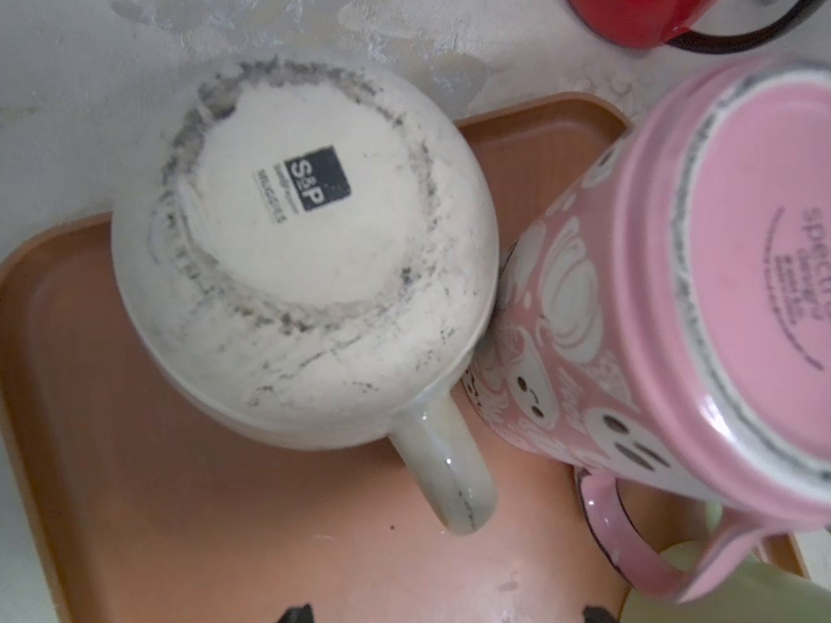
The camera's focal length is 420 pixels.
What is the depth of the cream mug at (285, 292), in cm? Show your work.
Actual size ≈ 7.9 cm
Opposite edges: (119, 292), (494, 293)
Apparent size = √((494 - 119)² + (293 - 292)²) = 375 px
Distance from the camera = focal length × actual size / apparent size = 420 × 7.9 / 375 = 8.8 cm
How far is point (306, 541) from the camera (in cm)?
16.0
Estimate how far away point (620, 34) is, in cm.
21.0
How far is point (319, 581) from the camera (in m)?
0.160
